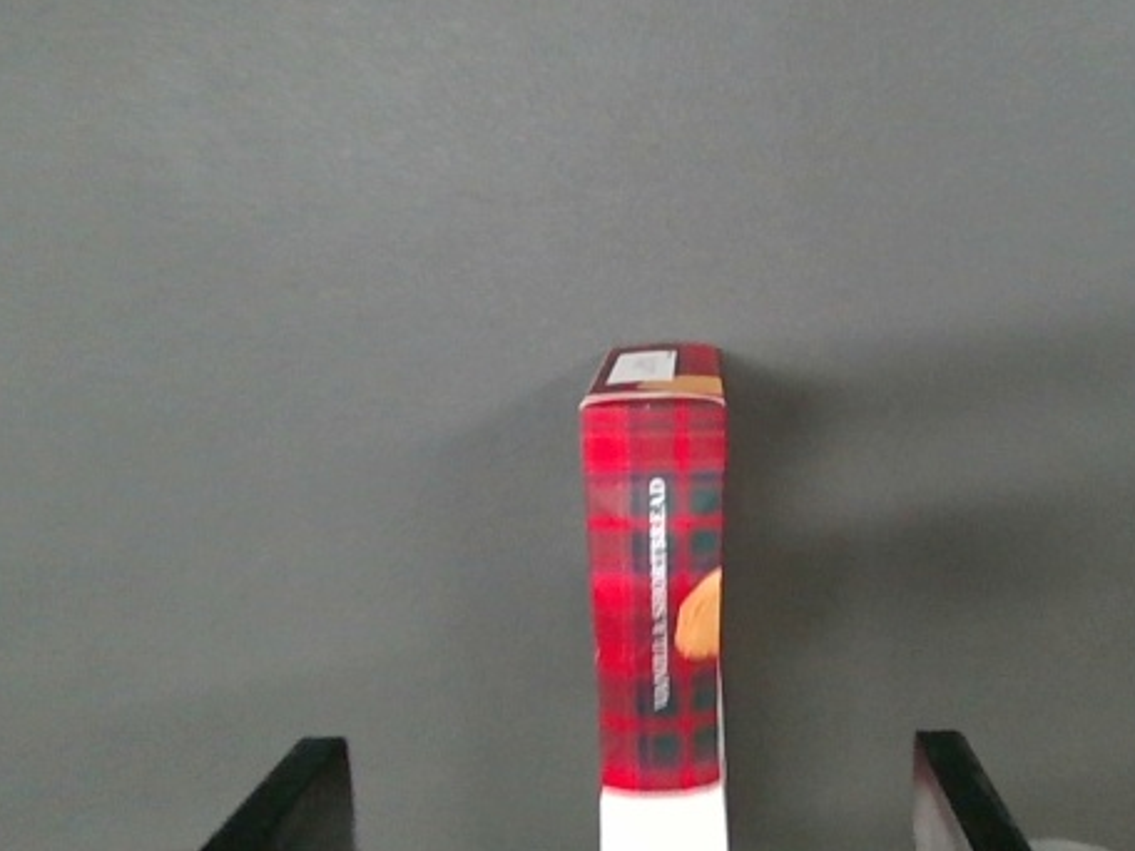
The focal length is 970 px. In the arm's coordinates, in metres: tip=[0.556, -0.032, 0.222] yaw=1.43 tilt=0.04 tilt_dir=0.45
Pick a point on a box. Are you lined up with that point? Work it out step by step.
Box: at (653, 416)
Going straight down, the gripper lands at: (641, 543)
Offset right in the picture ≈ 0.004 m
Offset up in the picture ≈ 0.035 m
Picture right, in the arm's axes = (cos(yaw), sin(yaw)) = (cos(1.43), sin(1.43)) = (0.140, 0.990)
Picture up, in the arm's axes = (-sin(yaw), cos(yaw)) = (-0.990, 0.140)
Move = offset right · picture right + offset up · picture up = 0.004 · (0.140, 0.990) + 0.035 · (-0.990, 0.140) = (-0.034, 0.009) m
New position = tip + move = (0.556, -0.032) + (-0.034, 0.009) = (0.522, -0.023) m
Length of the move = √((-0.034)² + 0.009²) = 0.035 m
Lined up (within 0.02 m)? 0.035 ≥ 0.02, so no
